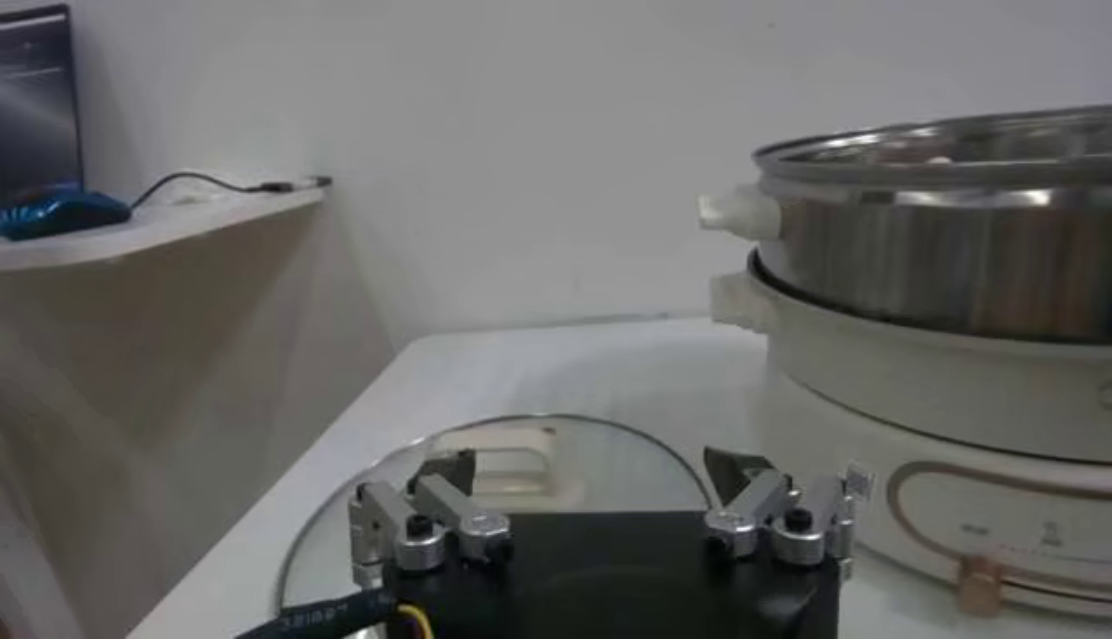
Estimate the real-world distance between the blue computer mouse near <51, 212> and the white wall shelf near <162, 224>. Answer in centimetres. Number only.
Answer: 7.9
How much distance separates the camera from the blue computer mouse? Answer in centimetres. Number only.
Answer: 47.5
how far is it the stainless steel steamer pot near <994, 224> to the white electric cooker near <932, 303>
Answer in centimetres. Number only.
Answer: 4.1
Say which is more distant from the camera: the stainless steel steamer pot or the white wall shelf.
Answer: white wall shelf
